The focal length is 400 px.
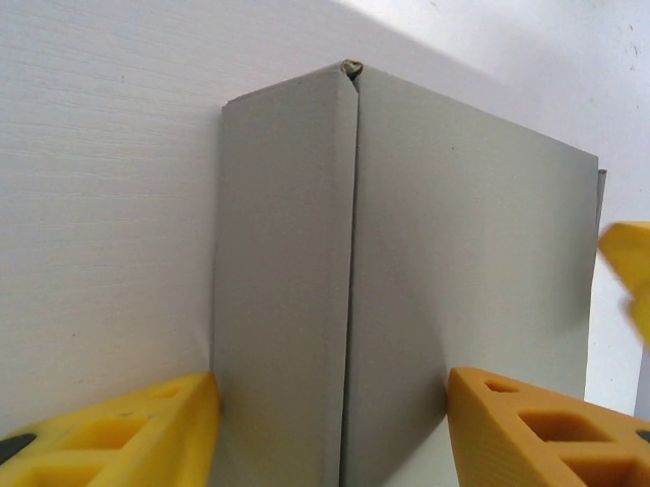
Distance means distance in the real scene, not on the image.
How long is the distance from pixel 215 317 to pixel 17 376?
1.49 inches

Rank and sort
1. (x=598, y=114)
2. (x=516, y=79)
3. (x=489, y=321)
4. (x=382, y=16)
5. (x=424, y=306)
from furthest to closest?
(x=598, y=114)
(x=516, y=79)
(x=382, y=16)
(x=489, y=321)
(x=424, y=306)

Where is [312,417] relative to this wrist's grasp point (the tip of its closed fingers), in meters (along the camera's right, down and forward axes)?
(-0.004, -0.005, -0.025)

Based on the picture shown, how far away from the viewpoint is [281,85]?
7.3 cm

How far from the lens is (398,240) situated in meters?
0.08

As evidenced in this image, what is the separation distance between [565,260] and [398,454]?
99mm

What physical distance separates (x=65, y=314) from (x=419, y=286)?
0.229 ft

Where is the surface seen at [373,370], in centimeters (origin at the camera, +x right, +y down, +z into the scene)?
(0.9, 2.3, 7.3)

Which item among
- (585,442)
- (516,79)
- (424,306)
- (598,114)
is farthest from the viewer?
(598,114)

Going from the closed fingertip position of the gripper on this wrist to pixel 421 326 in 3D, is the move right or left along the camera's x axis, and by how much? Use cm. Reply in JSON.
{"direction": "right", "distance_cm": 1.9}

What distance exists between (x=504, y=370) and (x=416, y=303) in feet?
0.16

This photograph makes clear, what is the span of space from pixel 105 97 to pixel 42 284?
1.46 inches

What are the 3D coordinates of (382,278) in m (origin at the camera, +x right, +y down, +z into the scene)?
(0.011, 0.006, 0.074)

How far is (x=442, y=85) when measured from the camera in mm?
151

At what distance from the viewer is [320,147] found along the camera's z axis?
0.07m

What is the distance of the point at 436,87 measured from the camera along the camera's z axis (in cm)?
14.9

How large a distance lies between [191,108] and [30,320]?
5.3 centimetres

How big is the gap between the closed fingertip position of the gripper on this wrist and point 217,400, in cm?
2.7

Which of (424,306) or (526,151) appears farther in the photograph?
(526,151)

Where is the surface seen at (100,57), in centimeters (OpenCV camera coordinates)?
(-4.2, -3.5, 7.5)

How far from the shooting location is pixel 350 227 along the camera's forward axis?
6.8 cm

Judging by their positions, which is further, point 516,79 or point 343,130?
point 516,79

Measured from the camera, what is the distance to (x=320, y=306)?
6.8 centimetres

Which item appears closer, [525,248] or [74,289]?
[74,289]

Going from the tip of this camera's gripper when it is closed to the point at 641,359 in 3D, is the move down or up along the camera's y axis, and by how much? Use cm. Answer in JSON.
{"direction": "down", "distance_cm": 12.2}

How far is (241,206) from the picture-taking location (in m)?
0.08

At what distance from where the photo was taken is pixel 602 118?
298 mm
